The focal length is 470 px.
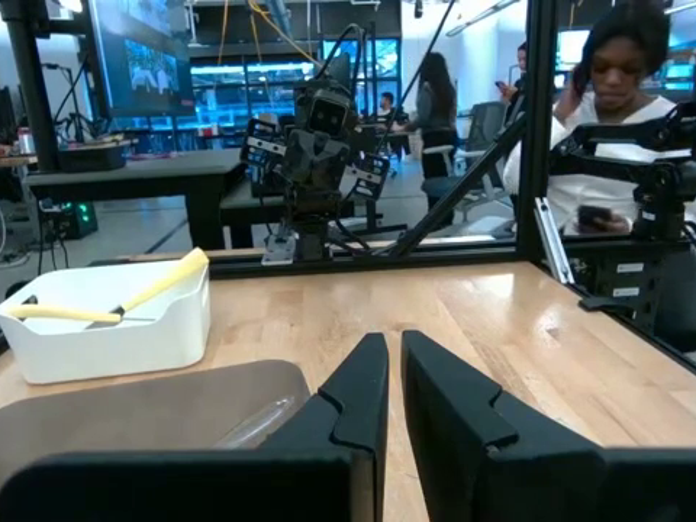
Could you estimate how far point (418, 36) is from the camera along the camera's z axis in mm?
4353

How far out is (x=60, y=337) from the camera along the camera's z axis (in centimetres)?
44.8

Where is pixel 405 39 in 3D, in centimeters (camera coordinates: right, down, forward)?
(53.2, -206.2, 438.5)

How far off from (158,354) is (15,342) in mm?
131

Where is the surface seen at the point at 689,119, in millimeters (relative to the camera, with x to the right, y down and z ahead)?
(545, -226, 748)

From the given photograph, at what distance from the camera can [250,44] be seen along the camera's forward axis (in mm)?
4267

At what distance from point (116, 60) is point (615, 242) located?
1009 millimetres

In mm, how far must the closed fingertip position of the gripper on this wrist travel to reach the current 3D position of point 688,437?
359

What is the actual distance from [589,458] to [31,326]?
0.553 meters

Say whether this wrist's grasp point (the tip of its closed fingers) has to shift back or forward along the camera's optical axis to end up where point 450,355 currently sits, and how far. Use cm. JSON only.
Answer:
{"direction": "back", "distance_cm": 2.0}

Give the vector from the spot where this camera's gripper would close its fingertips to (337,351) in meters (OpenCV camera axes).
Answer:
(-0.021, 0.077, 0.393)

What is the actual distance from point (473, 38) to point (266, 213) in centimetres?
416.7

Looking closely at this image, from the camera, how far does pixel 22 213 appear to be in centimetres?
389.3

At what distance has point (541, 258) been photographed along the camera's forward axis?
0.763 meters

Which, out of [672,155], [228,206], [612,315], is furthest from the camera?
[228,206]

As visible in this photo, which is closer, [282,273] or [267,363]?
[267,363]

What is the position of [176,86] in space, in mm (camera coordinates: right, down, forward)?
(-501, -509, 1363)

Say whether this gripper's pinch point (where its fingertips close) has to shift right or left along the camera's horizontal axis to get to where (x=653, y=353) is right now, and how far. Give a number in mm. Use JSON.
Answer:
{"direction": "right", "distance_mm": 299}

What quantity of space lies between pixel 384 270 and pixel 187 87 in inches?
42.91

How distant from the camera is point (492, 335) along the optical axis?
1.708 feet

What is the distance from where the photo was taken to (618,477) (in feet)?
0.115

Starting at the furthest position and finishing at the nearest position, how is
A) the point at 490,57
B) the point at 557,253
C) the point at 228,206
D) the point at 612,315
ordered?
the point at 490,57 → the point at 228,206 → the point at 557,253 → the point at 612,315

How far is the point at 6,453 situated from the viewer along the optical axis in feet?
1.194

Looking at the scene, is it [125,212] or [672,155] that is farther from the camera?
[125,212]

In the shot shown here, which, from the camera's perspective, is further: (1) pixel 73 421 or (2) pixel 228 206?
(2) pixel 228 206

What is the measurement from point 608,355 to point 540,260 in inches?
12.43

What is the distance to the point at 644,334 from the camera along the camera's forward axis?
1.685 feet
